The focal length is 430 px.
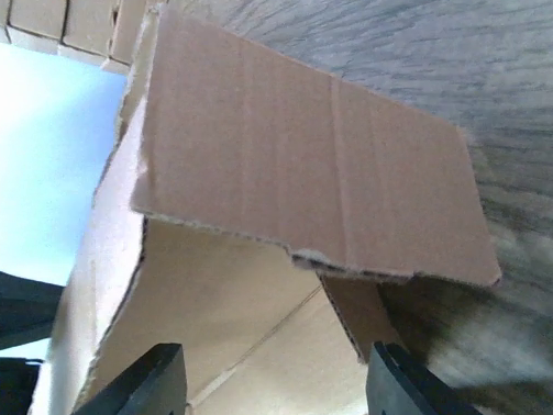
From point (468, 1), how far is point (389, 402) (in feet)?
0.40

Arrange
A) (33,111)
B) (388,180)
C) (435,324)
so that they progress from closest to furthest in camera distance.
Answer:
(388,180) < (435,324) < (33,111)

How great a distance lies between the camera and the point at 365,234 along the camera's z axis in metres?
0.09

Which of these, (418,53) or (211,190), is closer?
(211,190)

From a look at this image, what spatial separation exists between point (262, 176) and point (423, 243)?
0.131ft

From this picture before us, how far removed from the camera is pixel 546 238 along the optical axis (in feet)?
0.34

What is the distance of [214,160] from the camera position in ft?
0.26

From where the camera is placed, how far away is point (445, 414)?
2.55 inches

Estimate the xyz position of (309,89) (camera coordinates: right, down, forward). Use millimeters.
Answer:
(7, -27, 98)

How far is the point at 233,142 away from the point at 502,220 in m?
0.08

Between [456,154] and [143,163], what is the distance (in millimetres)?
83

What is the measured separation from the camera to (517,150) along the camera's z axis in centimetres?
11.4

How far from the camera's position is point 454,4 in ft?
0.46

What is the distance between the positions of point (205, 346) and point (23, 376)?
0.29 metres

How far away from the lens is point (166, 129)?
75 millimetres

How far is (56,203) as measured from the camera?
66.0cm

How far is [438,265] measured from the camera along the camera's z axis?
9.4 cm

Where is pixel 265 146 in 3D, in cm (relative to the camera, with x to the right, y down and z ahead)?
(-0.2, -1.2, 8.5)

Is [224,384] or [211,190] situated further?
[224,384]

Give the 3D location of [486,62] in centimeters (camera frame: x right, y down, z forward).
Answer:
(6.2, -4.3, 12.7)

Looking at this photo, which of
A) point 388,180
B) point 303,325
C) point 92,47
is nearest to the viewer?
point 388,180

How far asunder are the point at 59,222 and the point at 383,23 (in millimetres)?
636

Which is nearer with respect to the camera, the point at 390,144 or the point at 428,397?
the point at 428,397
